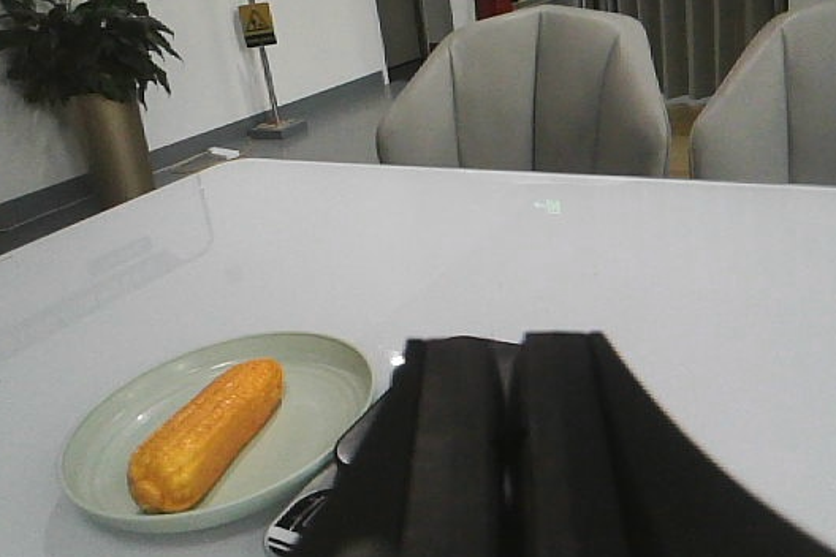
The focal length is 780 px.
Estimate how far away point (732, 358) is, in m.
0.56
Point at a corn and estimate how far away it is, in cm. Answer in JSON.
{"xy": [181, 461], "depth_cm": 45.1}
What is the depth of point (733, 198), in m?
0.84
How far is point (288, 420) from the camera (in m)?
0.53
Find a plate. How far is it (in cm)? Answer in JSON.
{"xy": [328, 377], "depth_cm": 57.0}
